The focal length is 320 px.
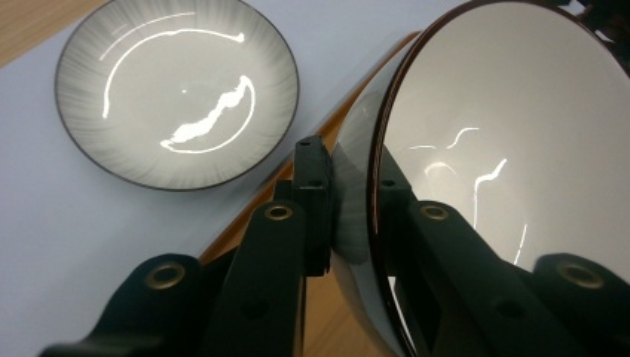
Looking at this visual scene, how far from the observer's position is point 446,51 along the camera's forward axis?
0.12 m

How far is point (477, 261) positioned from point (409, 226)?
1.6cm

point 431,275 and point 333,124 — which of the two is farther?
point 333,124

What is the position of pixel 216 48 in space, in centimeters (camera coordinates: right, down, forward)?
(-8.9, -11.7, 28.9)

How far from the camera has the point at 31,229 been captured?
0.759 feet

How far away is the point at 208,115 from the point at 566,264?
0.27 metres

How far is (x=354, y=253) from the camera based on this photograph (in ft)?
0.27

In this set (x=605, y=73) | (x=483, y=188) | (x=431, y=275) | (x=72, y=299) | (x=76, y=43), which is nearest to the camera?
(x=431, y=275)

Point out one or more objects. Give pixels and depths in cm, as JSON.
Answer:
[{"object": "held bowl", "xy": [504, 149], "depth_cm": 14.7}]

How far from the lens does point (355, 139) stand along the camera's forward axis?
0.298ft

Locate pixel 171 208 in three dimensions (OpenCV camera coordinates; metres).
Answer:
(-0.113, 0.024, 0.253)

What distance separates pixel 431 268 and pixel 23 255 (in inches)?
11.16

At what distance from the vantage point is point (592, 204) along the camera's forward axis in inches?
5.31

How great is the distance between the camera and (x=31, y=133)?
0.25 meters

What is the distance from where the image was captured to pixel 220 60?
0.29m

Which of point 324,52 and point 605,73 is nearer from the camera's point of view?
point 605,73

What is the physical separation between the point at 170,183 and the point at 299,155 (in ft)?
0.56

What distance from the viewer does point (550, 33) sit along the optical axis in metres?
0.11
